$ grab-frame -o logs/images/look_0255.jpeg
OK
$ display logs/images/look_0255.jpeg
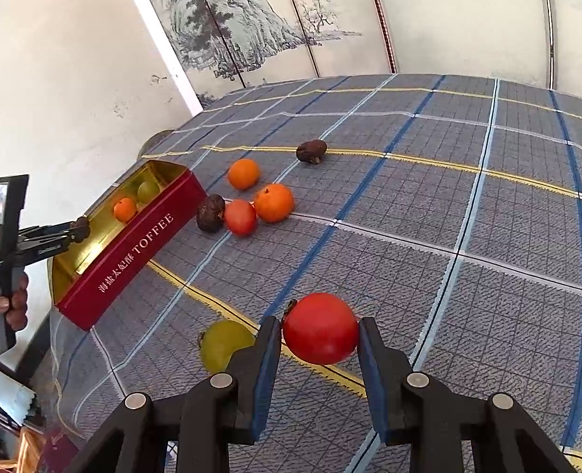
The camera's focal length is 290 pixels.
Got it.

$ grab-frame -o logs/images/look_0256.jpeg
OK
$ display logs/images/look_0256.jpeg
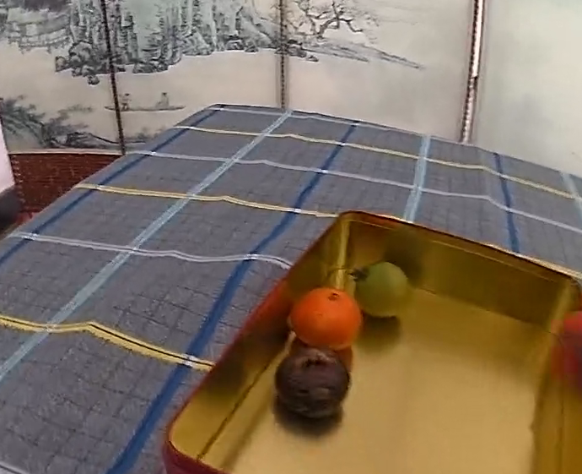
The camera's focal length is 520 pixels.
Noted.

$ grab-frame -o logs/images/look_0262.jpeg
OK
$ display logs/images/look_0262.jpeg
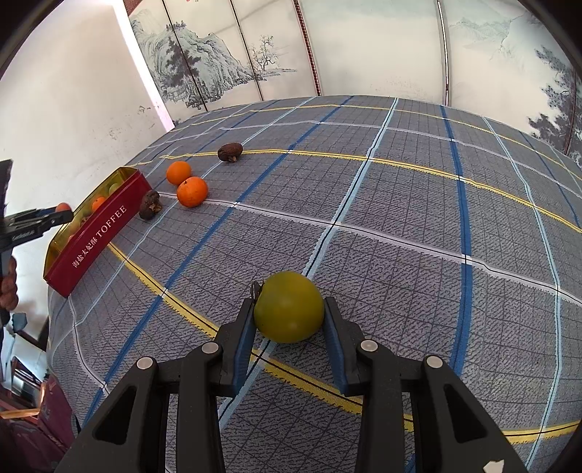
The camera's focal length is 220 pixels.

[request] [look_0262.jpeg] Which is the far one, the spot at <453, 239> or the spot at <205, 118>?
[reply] the spot at <205, 118>
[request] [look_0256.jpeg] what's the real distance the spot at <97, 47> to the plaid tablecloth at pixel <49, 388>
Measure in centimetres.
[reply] about 135.0 centimeters
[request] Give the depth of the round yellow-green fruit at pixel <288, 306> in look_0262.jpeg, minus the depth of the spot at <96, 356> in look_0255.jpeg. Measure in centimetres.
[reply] -13.7 centimeters
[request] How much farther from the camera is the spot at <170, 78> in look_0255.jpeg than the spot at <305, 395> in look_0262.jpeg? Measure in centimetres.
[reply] 156.9 centimeters
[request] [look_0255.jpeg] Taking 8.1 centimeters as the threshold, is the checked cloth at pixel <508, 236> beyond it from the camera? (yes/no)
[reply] yes
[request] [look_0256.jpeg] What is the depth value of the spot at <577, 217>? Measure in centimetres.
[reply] about 54.1 centimeters
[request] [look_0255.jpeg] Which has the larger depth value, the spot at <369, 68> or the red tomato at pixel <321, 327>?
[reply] the spot at <369, 68>
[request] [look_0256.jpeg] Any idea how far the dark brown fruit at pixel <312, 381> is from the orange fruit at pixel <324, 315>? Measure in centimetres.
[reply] about 4.8 centimeters
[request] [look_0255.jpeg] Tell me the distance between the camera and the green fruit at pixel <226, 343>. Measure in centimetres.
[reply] about 16.1 centimeters
